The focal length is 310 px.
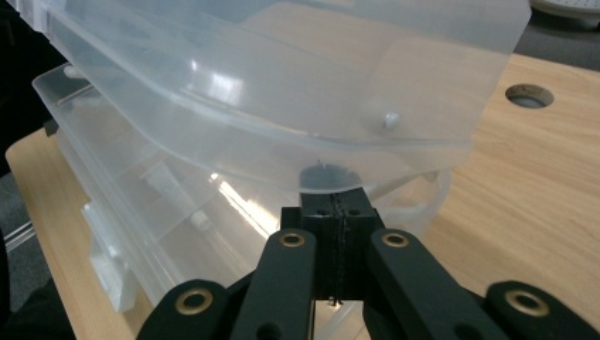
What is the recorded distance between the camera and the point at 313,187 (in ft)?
0.343

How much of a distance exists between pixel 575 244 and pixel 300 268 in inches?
11.48

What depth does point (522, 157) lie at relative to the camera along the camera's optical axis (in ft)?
1.012

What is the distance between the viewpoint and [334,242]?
0.270 ft

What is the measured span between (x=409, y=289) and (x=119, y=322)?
11.69 inches

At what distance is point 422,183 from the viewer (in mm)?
306

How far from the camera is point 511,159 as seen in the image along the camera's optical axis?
31.0 cm

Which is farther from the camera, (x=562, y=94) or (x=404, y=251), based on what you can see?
(x=562, y=94)

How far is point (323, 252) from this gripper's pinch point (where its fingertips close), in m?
0.034

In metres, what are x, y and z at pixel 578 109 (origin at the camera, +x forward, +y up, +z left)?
(0.338, 0.066, -0.308)

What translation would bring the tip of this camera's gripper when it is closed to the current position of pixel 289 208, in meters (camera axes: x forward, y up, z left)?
(-0.018, -0.006, 0.012)

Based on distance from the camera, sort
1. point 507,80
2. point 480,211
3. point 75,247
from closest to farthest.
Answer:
1. point 480,211
2. point 75,247
3. point 507,80

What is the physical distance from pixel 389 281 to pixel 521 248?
0.256 m

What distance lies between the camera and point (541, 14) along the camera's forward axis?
151.4 cm

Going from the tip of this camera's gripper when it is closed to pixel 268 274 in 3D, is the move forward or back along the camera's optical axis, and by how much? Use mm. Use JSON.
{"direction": "back", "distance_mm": 52}

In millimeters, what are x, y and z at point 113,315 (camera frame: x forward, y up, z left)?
(271, -129, 165)

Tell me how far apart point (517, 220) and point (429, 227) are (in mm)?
75

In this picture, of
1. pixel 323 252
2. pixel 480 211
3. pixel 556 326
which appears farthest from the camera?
pixel 480 211

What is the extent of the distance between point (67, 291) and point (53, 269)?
0.038 metres

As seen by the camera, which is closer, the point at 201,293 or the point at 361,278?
the point at 201,293

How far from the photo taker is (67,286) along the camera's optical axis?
11.74 inches

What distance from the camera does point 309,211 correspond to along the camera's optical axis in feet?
0.278

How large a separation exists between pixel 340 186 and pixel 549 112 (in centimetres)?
36.3

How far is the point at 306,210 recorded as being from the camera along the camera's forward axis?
0.282ft

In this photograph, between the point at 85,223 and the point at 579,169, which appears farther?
the point at 85,223

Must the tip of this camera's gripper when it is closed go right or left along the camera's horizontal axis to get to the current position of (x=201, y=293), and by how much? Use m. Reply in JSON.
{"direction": "left", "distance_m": 0.027}

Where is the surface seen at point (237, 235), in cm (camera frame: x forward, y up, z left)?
(30.8, -6.6, 6.2)
